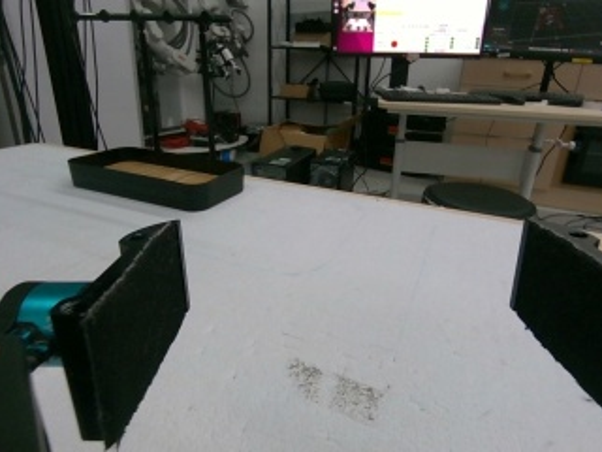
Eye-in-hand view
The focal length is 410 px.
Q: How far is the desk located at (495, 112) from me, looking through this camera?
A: That's 134.2cm.
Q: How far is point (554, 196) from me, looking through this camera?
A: That's 241.6cm.
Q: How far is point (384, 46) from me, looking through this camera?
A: That's 166.8cm.
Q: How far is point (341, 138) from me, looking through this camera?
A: That's 286.5cm.
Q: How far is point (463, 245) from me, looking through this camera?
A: That's 35.5cm.
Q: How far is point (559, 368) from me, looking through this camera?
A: That's 22.2cm.
